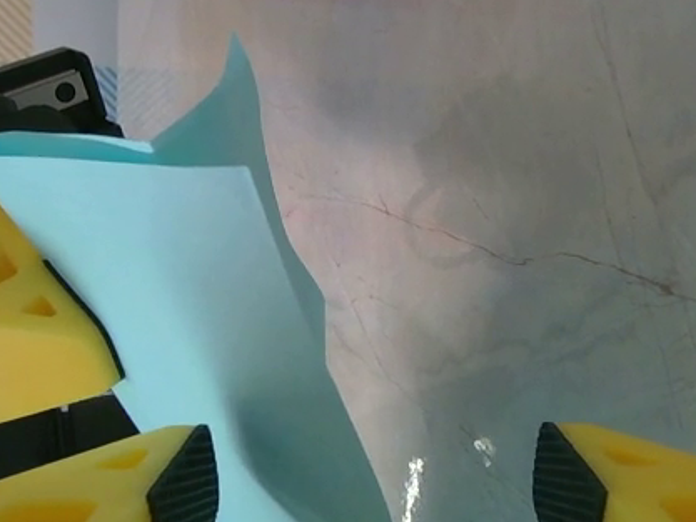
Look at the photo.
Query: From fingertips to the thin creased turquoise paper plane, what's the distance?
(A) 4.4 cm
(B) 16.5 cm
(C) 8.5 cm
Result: (A) 4.4 cm
